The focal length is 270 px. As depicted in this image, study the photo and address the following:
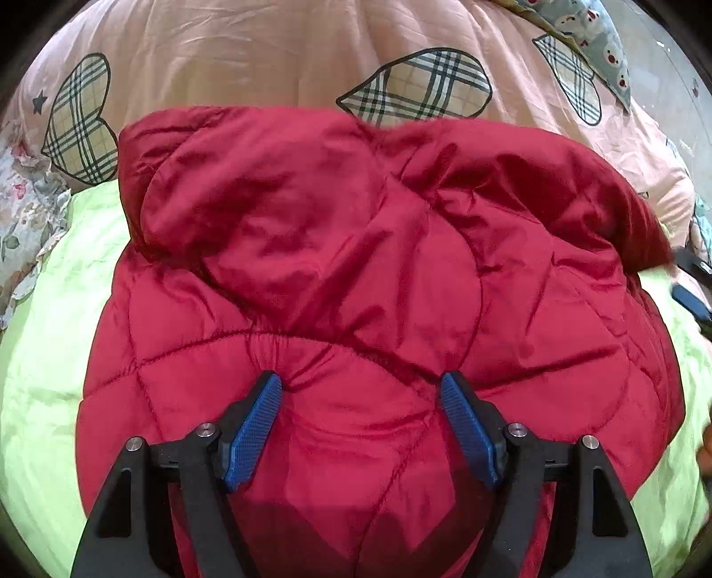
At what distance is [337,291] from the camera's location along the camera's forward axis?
117 millimetres

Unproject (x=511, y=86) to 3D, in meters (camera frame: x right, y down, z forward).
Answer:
(0.156, -0.212, 0.183)

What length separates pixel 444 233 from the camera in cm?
12.8

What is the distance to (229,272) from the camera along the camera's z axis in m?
0.120

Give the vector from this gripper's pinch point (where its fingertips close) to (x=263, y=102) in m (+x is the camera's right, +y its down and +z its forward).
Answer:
(-0.098, -0.242, 0.099)

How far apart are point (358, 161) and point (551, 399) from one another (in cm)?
14.4

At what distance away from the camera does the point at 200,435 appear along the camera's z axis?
0.067 metres

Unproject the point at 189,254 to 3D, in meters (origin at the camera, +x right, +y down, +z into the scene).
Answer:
(-0.087, -0.022, 0.125)

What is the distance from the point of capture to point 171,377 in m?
0.102

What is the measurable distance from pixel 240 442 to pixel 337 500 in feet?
0.143

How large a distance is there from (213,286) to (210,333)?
0.025m

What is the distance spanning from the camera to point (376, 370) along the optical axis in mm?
114

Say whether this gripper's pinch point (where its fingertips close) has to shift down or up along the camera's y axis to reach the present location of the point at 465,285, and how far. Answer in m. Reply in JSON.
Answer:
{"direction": "up", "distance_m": 0.040}

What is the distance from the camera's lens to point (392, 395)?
10.8 cm

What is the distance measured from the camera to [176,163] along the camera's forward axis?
0.110 m

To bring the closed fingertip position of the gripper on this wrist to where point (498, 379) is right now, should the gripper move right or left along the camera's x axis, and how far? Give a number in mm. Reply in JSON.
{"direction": "right", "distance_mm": 63}

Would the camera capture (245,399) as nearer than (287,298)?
Yes

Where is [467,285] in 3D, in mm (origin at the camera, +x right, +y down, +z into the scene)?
(51, -5, 118)

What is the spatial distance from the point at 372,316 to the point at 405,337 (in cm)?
1.6

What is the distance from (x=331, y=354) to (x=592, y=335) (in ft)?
0.424

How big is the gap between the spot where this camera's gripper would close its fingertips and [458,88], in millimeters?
280

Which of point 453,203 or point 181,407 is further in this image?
point 453,203

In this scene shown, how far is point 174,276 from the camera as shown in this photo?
126 millimetres
